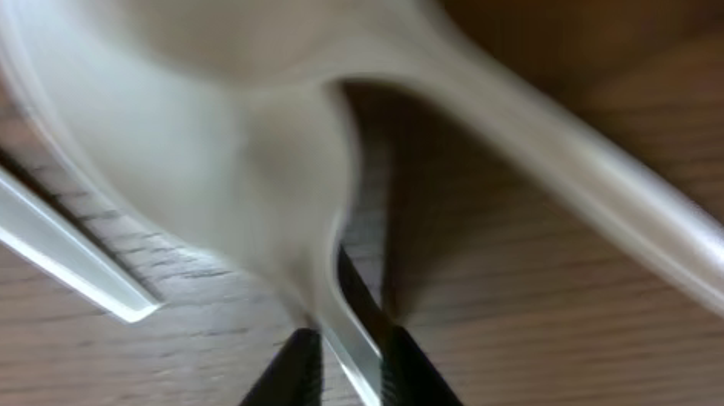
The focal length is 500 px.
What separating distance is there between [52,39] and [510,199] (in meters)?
0.077

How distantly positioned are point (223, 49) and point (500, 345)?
81 millimetres

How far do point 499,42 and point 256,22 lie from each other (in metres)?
0.036

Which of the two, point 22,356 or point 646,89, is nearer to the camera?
point 646,89

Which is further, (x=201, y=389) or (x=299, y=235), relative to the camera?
(x=201, y=389)

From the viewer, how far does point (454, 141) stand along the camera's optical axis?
82mm

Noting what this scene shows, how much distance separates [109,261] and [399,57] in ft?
0.211

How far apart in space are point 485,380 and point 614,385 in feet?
0.098

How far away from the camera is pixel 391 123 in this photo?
0.080 metres

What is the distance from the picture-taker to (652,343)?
0.359 ft

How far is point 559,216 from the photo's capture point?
3.60 inches

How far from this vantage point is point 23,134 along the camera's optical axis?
7.8cm

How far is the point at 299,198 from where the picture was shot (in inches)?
3.36

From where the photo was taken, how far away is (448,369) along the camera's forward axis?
0.362 feet

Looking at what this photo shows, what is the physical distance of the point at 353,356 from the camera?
0.348 feet

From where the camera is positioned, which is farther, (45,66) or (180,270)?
(180,270)

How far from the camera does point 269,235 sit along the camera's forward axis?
0.089 m

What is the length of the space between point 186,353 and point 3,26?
69 mm

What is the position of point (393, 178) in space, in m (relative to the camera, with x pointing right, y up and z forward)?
(0.005, 0.004, 0.085)

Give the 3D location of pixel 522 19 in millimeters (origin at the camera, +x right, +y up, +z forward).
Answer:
(24, 27, 73)

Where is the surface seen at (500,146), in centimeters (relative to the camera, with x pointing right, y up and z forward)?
(2.3, 0.9, 8.3)
